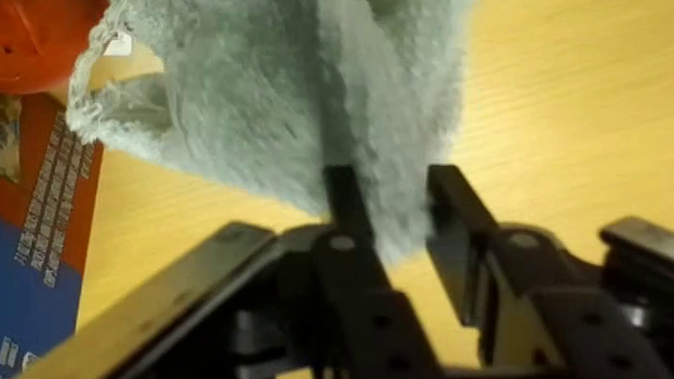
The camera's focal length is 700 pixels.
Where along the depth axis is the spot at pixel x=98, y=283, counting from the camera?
18.0 inches
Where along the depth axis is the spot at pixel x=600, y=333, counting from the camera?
3.8 inches
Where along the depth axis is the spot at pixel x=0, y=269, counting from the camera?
11.2 inches
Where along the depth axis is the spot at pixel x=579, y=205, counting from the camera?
18.6 inches
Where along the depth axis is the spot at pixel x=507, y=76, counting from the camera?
16.0 inches
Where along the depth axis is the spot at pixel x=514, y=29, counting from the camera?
15.3 inches
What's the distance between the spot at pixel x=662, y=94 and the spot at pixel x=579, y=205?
3.4 inches
